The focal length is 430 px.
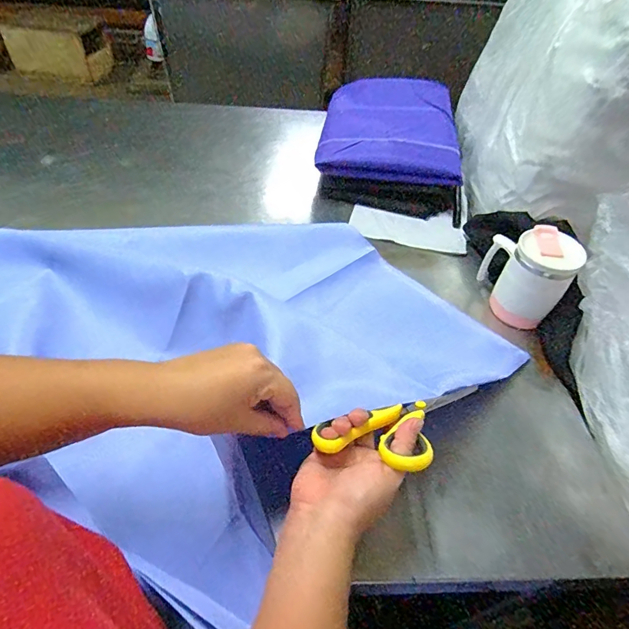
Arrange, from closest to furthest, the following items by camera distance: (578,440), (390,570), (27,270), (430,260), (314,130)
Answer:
(390,570) → (578,440) → (27,270) → (430,260) → (314,130)

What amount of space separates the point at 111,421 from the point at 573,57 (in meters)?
0.724

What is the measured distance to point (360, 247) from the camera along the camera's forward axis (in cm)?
73.6

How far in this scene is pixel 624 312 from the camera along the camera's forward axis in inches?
20.79

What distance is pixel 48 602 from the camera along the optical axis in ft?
0.702

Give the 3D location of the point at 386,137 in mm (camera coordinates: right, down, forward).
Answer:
(139, -342, 828)

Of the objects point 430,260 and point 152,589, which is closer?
point 152,589

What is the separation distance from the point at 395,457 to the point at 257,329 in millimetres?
214

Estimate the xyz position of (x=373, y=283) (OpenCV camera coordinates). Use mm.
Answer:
(94, -50, 691)

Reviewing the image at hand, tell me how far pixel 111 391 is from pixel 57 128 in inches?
44.28

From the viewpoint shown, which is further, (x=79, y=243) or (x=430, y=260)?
(x=430, y=260)

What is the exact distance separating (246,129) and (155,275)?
1.893ft

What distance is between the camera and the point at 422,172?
0.804m

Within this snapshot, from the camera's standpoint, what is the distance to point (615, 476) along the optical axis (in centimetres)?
53.5

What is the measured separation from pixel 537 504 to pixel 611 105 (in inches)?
20.86

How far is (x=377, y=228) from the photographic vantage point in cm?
83.6

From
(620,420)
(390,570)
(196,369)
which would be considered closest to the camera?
(196,369)

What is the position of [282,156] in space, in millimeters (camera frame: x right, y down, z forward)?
(-74, -368, 1003)

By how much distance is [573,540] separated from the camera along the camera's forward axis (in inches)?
18.05

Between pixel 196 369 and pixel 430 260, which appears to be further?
pixel 430 260

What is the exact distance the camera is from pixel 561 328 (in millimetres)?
619

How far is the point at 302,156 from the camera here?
103.4cm

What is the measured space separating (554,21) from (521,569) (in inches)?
29.87
